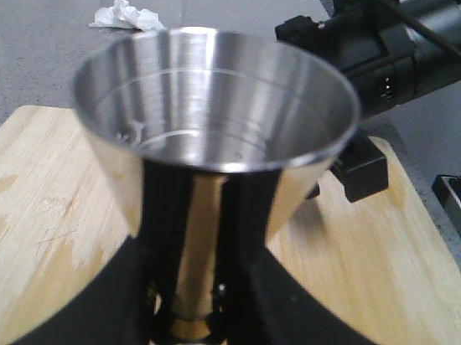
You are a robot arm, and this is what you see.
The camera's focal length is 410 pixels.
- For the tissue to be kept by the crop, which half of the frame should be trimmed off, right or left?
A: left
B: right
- B
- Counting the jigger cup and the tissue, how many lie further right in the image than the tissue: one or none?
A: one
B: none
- A
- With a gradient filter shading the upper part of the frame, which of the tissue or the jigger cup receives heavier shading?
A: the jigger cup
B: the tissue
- B
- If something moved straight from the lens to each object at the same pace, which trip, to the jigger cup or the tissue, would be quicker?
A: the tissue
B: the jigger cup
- B
